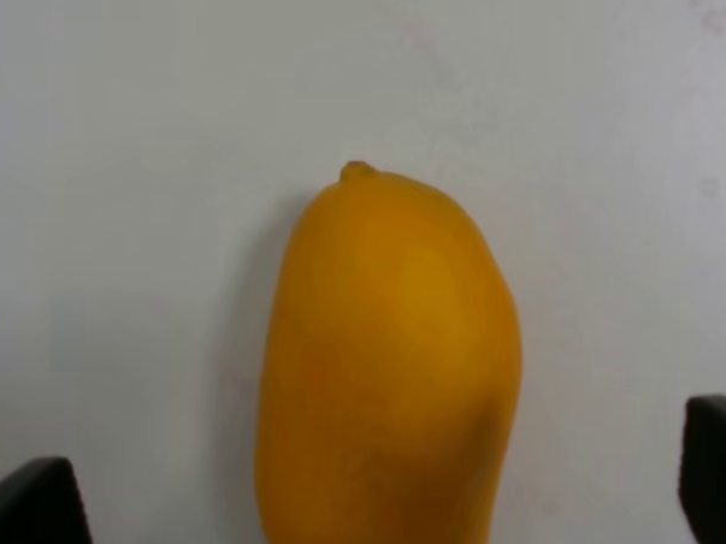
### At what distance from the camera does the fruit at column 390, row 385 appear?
The camera is separated from the fruit at column 390, row 385 by 166 mm.

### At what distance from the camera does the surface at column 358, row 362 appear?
The camera is separated from the surface at column 358, row 362 by 167 mm.

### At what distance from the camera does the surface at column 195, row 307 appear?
The camera is separated from the surface at column 195, row 307 by 231 mm.

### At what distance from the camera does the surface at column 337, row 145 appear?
The camera is separated from the surface at column 337, row 145 by 227 mm.

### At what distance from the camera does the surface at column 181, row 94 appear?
The camera is separated from the surface at column 181, row 94 by 231 mm.

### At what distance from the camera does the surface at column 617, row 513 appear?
The camera is separated from the surface at column 617, row 513 by 219 mm.

